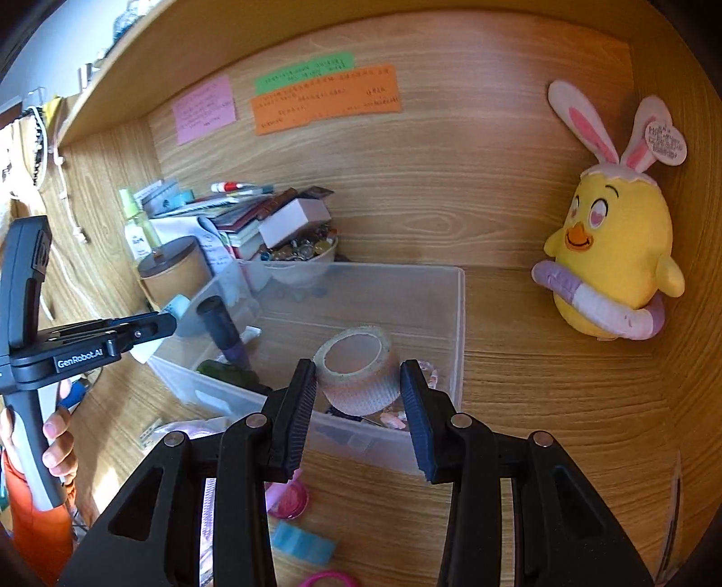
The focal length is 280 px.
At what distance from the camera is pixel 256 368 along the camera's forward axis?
272 mm

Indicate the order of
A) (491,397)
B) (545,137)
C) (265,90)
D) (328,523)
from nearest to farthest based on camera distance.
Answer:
(328,523)
(491,397)
(545,137)
(265,90)

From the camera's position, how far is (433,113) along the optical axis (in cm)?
26.2

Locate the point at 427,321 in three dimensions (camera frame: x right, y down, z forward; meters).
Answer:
(0.074, 0.022, 0.280)

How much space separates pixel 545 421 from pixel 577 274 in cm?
13.0

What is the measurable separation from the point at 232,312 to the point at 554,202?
42.1cm

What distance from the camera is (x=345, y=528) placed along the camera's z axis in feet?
0.461

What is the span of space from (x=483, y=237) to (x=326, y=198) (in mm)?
222

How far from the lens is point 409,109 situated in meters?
0.268

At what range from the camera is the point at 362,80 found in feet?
0.845

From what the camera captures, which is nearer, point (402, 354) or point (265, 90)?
point (402, 354)

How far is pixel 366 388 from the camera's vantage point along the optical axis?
10.8 centimetres

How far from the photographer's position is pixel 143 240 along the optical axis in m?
0.299

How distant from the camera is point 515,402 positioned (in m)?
0.195

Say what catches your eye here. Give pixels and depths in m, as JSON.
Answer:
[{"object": "tape roll", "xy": [359, 377], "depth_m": 0.108}]

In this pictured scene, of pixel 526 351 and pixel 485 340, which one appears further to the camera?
pixel 485 340

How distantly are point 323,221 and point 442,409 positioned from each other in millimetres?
326

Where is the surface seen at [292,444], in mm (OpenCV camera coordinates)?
(-18, 41, 71)
